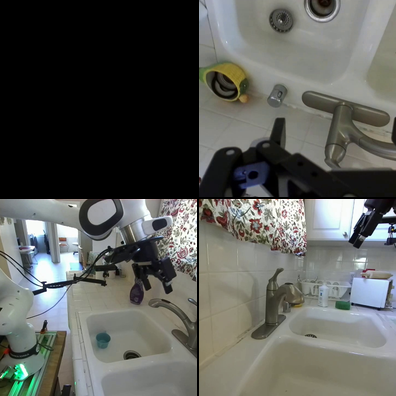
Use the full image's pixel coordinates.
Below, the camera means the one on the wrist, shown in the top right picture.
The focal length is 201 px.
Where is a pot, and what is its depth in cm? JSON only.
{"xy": [233, 71], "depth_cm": 56.2}
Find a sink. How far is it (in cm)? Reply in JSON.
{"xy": [374, 46], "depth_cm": 42.1}
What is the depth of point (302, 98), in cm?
59.7
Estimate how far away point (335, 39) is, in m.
0.521
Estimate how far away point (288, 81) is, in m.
0.573
